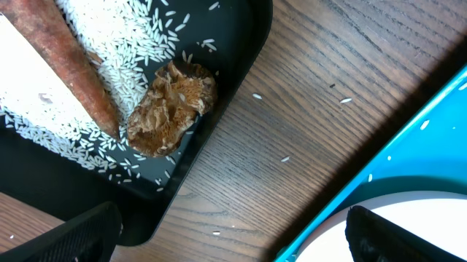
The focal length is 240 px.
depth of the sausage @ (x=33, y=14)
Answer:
Around 126mm.
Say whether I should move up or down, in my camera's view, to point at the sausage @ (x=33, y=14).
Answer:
Up, in the image.
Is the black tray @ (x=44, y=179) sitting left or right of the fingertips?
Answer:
For the black tray @ (x=44, y=179), it's left.
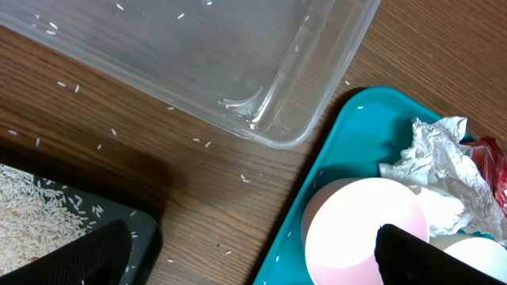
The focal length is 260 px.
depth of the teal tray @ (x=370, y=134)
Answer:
Around 265mm.
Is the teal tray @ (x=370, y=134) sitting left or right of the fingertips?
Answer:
For the teal tray @ (x=370, y=134), it's right.
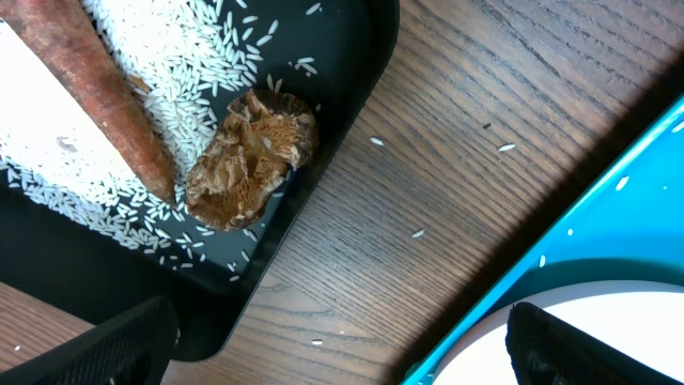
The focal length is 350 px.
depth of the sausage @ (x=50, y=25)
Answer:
Around 127mm.
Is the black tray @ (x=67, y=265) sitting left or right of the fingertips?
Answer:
For the black tray @ (x=67, y=265), it's left.
